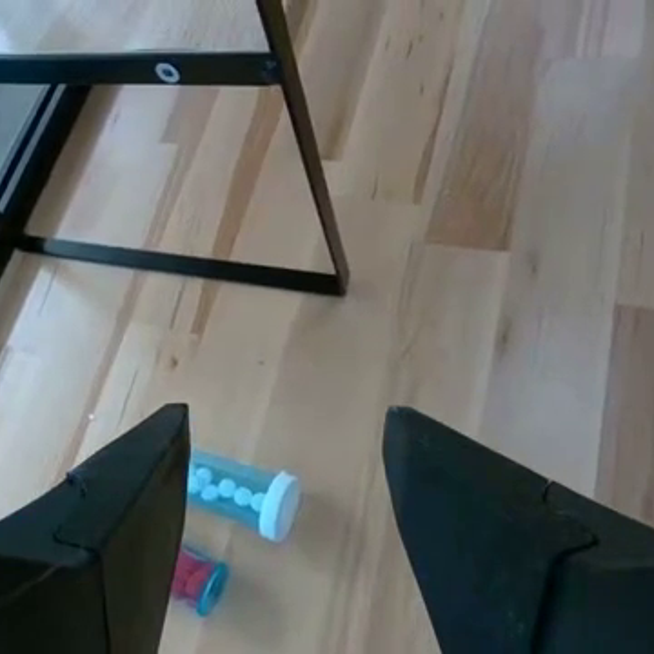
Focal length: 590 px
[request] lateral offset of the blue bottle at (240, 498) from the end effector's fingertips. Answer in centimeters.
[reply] 1.2 centimetres left
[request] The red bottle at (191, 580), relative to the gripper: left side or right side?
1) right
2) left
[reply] 2
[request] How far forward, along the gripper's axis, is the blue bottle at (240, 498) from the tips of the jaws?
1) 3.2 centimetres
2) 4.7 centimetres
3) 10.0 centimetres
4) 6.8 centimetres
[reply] 3
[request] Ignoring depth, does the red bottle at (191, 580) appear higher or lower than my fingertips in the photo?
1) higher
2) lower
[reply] 2
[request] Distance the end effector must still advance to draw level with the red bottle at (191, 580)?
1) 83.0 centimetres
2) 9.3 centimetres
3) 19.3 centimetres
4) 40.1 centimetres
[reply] 2
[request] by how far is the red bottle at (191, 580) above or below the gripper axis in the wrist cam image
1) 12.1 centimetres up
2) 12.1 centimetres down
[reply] 2
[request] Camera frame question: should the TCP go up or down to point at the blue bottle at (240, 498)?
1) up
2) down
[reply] 2
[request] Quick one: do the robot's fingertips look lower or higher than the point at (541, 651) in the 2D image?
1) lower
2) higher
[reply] 2
